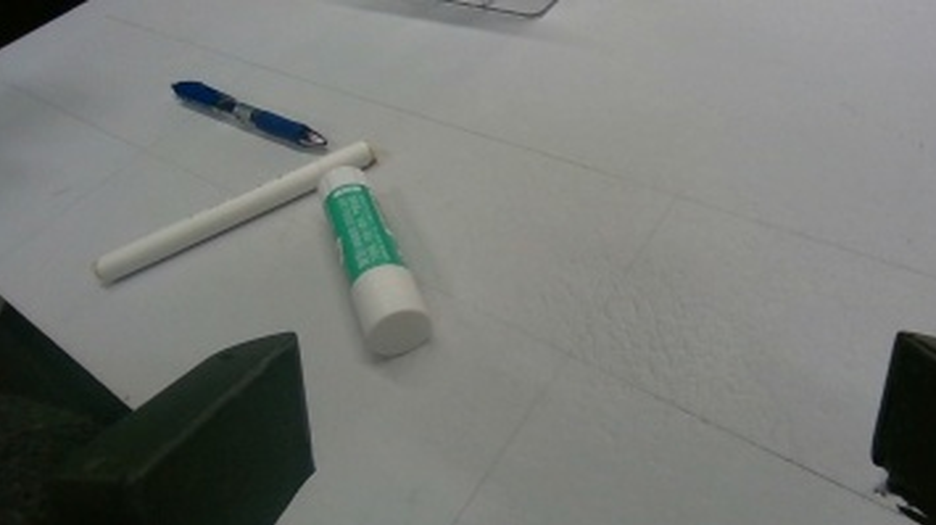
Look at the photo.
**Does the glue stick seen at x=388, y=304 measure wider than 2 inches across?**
nope

